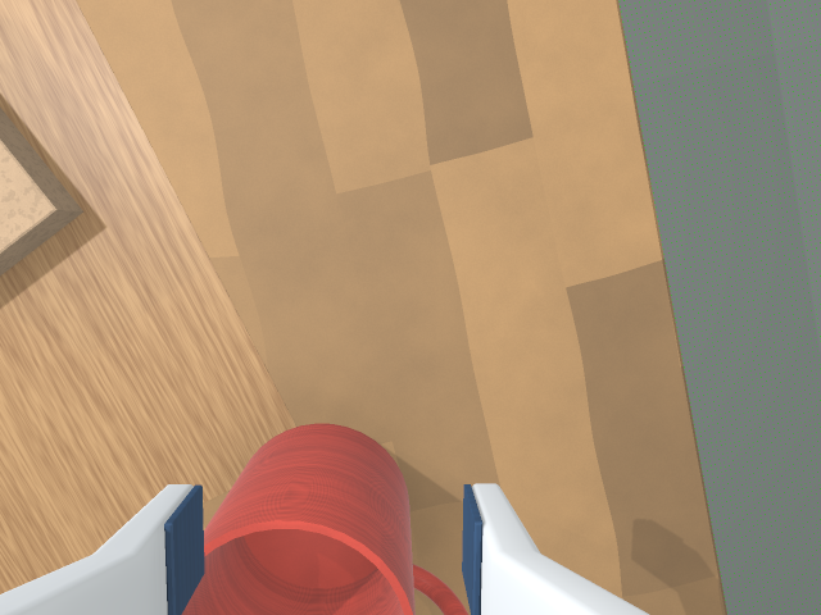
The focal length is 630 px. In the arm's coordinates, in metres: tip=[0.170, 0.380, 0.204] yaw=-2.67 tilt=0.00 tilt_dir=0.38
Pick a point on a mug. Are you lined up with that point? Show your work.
Mug: at (312, 566)
Where the gripper would land: (373, 337)
Error right in the image ≈ -0.031 m
Error up in the image ≈ -0.120 m
Image right, in the arm's axes = (cos(yaw), sin(yaw)) = (cos(-2.67), sin(-2.67)) = (-0.891, -0.454)
Image up, in the arm's axes = (-sin(yaw), cos(yaw)) = (0.454, -0.891)
Move = error right × image right + error up × image up = -0.031 × (-0.891, -0.454) + (-0.120) × (0.454, -0.891) = (-0.027, 0.121) m
New position = tip + move = (0.170, 0.380) + (-0.027, 0.121) = (0.143, 0.501) m
Distance to move = √((-0.027)² + 0.121²) = 0.124 m
Lined up (within 0.02 m)? 0.124 ≥ 0.02, so no
